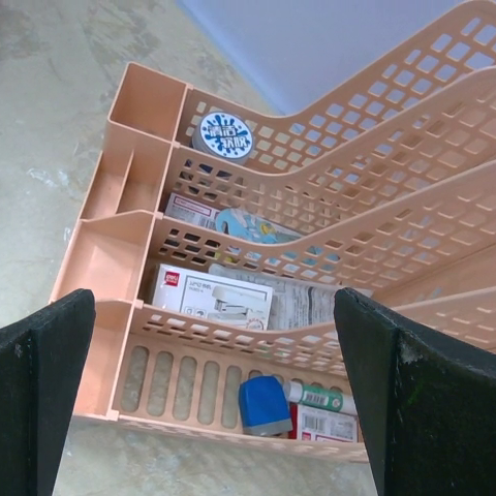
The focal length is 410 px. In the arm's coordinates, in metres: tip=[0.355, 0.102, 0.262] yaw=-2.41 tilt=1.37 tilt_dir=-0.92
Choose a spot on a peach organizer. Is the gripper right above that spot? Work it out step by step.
Peach organizer: at (417, 212)
Spot straight below the gripper: (118, 389)
Offset right in the picture ≈ 0.177 m
Offset up in the picture ≈ 0.104 m
Picture right, in the arm's axes = (cos(yaw), sin(yaw)) = (cos(-2.41), sin(-2.41)) = (-0.744, -0.668)
Picture up, in the arm's axes = (-sin(yaw), cos(yaw)) = (0.668, -0.744)
Move = offset right × picture right + offset up × picture up = 0.177 × (-0.744, -0.668) + 0.104 × (0.668, -0.744) = (-0.062, -0.196) m
New position = tip + move = (0.355, 0.102) + (-0.062, -0.196) = (0.293, -0.094) m
Distance to move = √((-0.062)² + (-0.196)²) = 0.206 m
Lined up (within 0.02 m)? 0.206 ≥ 0.02, so no
